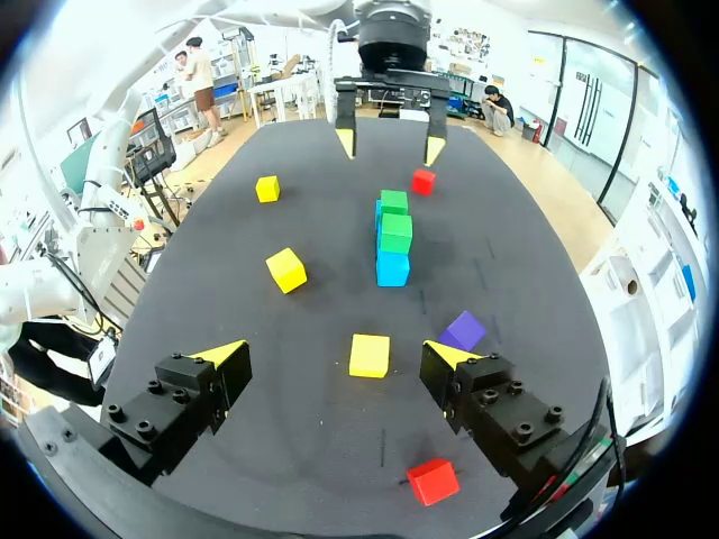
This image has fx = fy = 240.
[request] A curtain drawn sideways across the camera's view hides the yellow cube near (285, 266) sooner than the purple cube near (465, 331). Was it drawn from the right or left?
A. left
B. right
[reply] A.
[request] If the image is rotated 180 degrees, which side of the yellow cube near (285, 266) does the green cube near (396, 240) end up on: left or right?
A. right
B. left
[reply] B.
